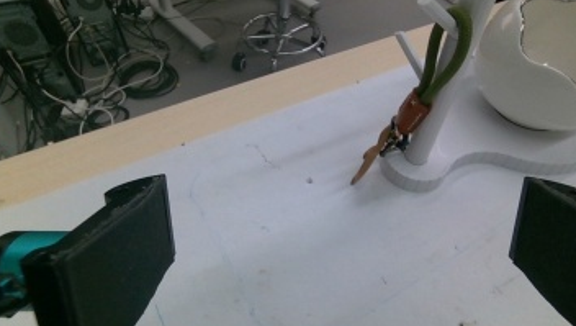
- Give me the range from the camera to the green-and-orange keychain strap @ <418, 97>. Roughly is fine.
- The depth is 25 cm.
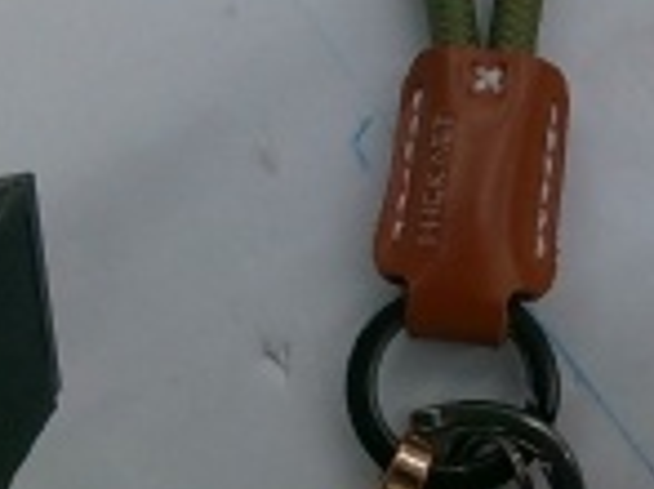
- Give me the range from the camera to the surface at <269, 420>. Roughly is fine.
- The depth is 14 cm.
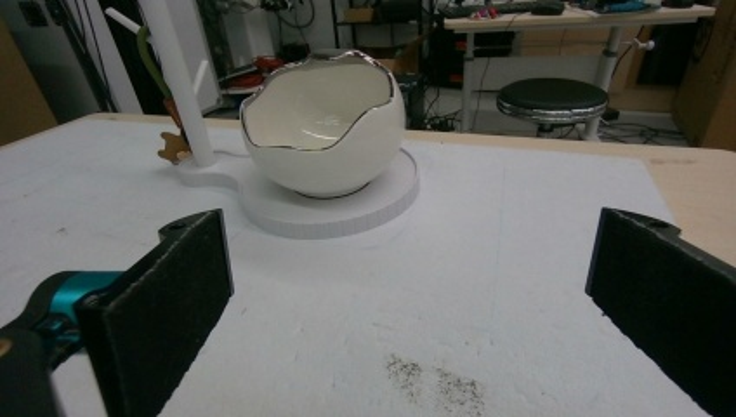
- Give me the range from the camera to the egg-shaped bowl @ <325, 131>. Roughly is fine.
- The depth is 35 cm.
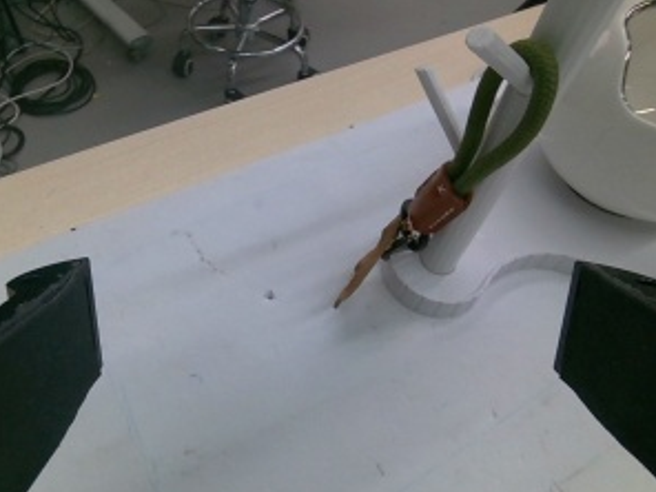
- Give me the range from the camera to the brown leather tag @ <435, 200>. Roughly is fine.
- The depth is 22 cm.
